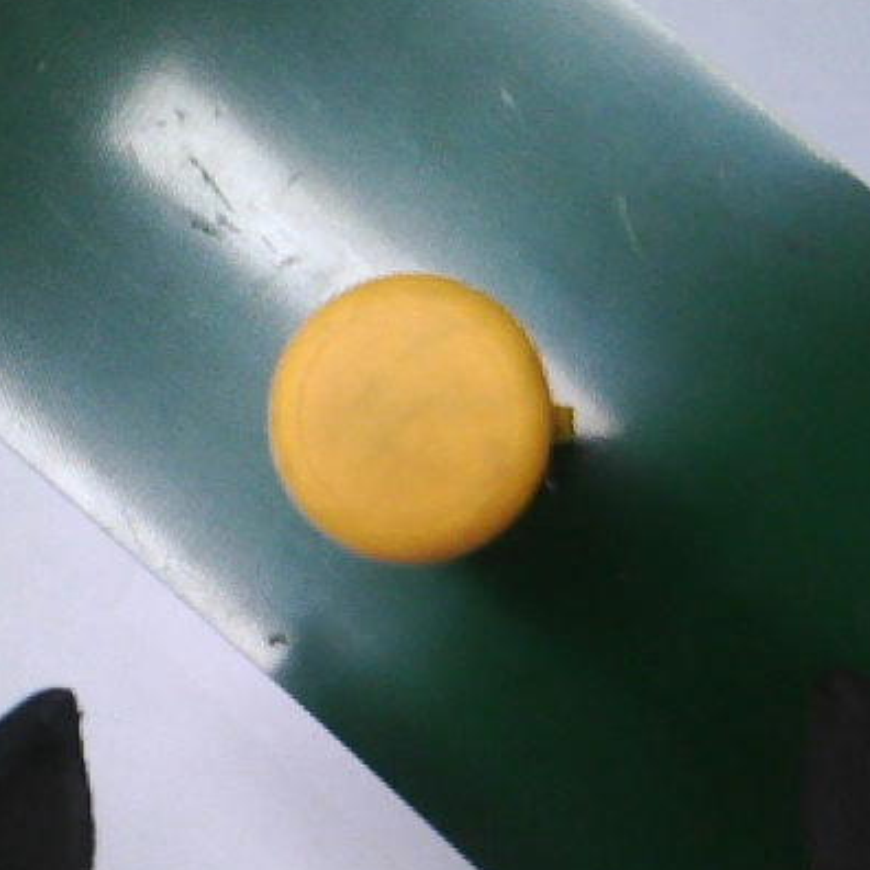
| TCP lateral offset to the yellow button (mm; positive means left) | 6 |
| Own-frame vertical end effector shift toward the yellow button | up |
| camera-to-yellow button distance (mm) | 99 |
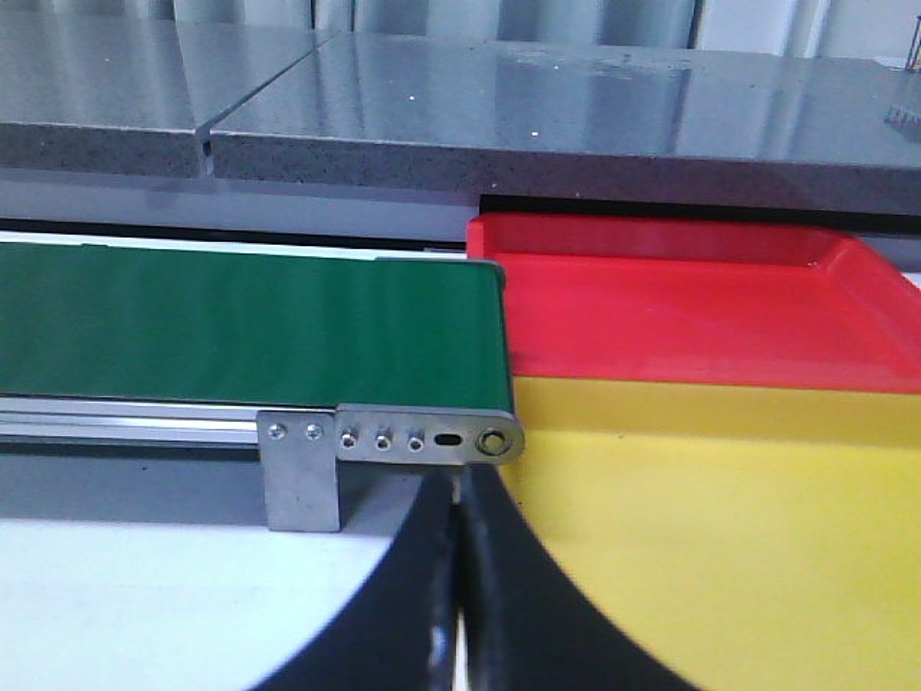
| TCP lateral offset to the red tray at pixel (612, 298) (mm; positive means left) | -114 |
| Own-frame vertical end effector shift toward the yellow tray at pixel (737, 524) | down |
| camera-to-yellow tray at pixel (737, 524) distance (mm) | 343 |
